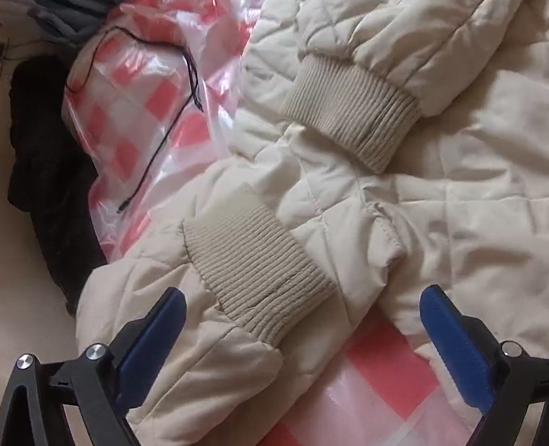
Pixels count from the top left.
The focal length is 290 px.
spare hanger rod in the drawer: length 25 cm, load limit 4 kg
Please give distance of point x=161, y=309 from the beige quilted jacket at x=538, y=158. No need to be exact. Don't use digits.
Seven inches.
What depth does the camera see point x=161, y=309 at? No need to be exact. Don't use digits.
Four inches.
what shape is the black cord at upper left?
long, thin and bent
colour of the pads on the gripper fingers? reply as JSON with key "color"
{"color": "blue"}
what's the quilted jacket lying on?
The quilted jacket is lying on a checked plastic sheet.
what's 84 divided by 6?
14
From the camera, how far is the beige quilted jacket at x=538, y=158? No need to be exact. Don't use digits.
Four inches.
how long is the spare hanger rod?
25 cm
